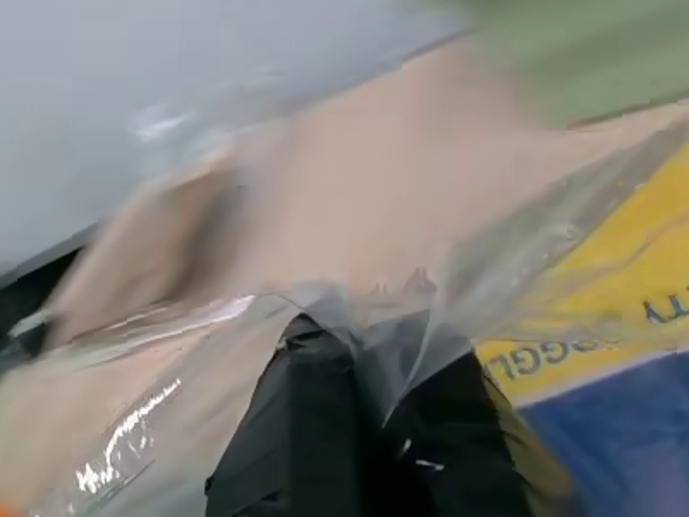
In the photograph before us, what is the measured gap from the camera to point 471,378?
0.074 metres

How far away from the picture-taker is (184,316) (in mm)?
519

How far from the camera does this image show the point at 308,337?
85mm

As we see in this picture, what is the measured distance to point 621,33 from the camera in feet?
1.103

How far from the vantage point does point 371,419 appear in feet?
0.234

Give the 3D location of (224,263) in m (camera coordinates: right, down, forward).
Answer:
(-0.096, 0.004, 0.535)

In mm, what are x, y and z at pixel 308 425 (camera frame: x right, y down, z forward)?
(-4, 16, 66)

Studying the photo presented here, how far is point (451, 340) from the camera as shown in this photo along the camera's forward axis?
0.261 ft

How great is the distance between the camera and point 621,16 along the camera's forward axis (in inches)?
12.88

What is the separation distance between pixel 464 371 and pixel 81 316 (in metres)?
0.599

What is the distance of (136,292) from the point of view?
1.829ft

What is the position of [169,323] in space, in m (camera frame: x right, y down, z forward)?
(-0.140, 0.052, 0.530)

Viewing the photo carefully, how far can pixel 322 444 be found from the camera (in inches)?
2.50
